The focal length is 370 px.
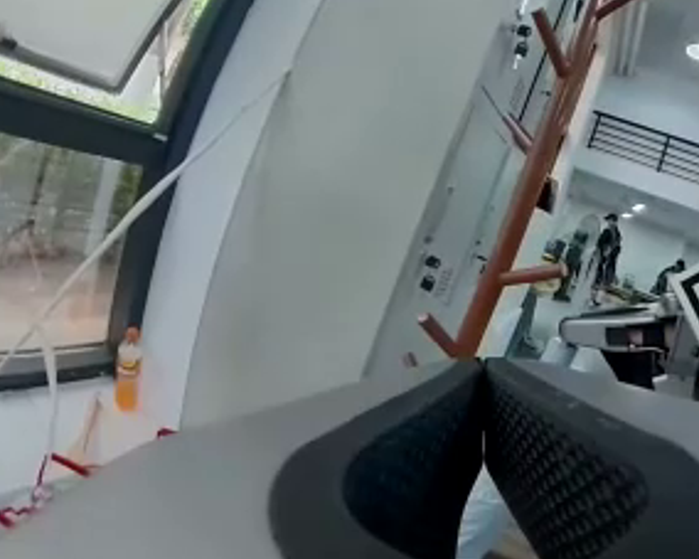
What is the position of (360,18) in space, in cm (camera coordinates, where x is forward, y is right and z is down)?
(64.4, -1.0, -51.5)

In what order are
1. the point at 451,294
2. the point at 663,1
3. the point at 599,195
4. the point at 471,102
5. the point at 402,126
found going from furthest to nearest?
the point at 599,195, the point at 663,1, the point at 451,294, the point at 402,126, the point at 471,102

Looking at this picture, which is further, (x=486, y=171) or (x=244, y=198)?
(x=244, y=198)

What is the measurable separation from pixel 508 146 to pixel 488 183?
0.386ft

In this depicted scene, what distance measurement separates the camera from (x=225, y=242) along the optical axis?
2.877 ft

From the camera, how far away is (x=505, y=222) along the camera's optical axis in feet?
1.469

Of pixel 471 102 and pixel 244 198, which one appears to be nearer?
pixel 471 102

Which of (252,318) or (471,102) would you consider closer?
(471,102)

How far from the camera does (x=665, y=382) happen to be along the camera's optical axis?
0.268 meters

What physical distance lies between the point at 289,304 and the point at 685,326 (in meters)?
0.660

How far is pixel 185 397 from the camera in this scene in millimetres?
1016

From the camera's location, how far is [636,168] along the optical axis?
4.146 metres

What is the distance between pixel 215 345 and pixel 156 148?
509mm

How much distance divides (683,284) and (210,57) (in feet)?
3.549

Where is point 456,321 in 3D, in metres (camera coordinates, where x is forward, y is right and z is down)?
(1.041, 0.293, 0.126)

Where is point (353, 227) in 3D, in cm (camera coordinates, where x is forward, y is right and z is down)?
(66.8, 0.5, -9.0)

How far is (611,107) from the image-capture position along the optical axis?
12.964 feet

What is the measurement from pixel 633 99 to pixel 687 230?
2141 millimetres

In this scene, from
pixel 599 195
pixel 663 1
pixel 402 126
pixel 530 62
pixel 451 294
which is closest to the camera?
pixel 402 126

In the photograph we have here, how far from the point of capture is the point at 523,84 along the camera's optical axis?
0.693m

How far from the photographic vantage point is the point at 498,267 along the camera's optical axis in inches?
17.89

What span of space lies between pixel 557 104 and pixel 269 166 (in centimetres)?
59.2

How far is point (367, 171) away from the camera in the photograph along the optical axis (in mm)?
645
